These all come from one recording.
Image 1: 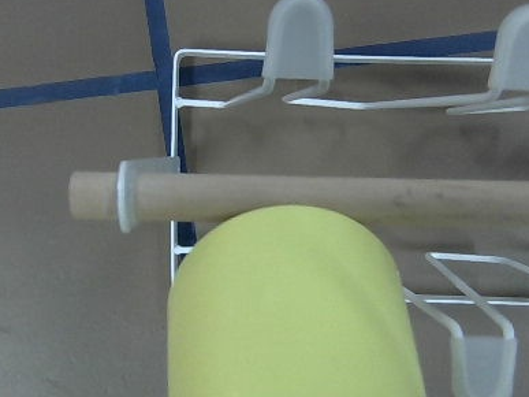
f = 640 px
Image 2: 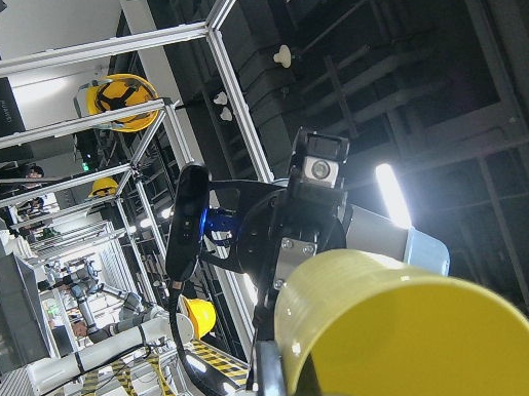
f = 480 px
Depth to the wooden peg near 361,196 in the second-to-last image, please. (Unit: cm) 17.4
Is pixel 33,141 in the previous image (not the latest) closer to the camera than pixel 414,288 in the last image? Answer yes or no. No
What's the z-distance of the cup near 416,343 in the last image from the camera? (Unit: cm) 19.5
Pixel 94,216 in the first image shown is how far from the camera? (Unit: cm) 17.1
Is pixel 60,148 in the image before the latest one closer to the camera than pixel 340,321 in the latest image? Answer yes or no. No
